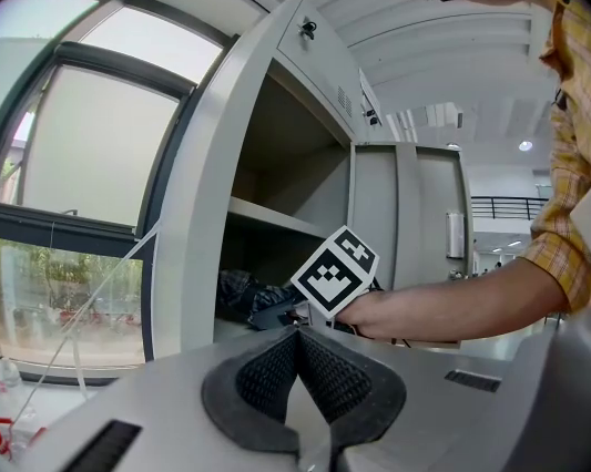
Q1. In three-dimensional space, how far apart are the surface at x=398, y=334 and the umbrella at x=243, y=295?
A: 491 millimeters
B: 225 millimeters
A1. B

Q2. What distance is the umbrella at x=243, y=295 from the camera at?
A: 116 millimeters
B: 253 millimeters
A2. B

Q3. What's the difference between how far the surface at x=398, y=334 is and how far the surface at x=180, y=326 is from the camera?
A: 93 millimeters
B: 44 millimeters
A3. B

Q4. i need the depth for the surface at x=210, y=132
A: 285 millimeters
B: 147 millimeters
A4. B

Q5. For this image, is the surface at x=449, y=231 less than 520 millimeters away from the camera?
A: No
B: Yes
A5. B

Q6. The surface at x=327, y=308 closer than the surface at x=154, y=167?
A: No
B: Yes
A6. B

